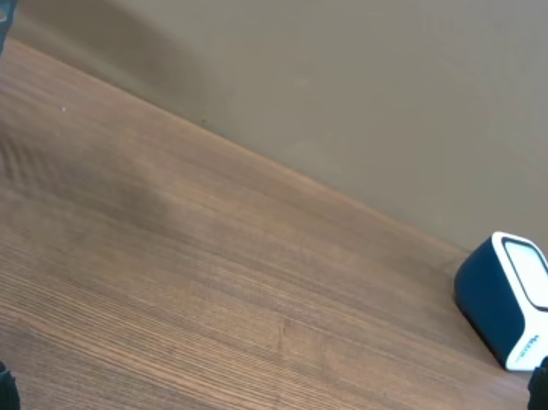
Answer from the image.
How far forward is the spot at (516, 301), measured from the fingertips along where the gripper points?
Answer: 31.2 cm
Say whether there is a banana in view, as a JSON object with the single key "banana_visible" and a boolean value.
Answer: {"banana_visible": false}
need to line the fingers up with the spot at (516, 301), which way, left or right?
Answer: right
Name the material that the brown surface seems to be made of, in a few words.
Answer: Wood, or a wood-grain laminate
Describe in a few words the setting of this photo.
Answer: A tabletop beside a plain wall
